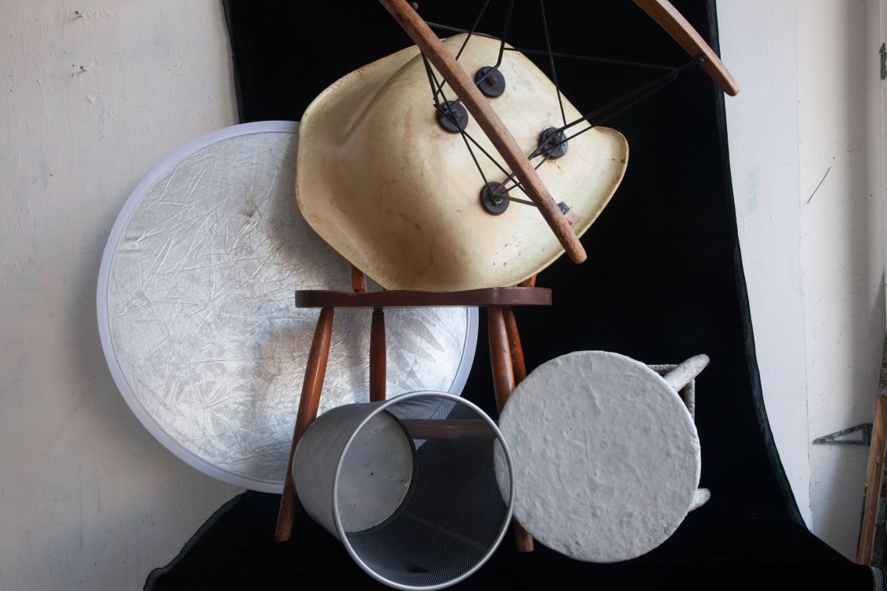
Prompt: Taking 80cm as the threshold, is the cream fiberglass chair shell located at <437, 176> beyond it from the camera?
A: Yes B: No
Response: A

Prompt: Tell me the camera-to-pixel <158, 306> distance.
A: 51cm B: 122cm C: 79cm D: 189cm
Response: D

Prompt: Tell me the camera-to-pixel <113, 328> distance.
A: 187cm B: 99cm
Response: A

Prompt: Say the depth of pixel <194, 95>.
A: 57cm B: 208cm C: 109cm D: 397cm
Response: B

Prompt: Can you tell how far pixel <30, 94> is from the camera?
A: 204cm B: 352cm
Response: A

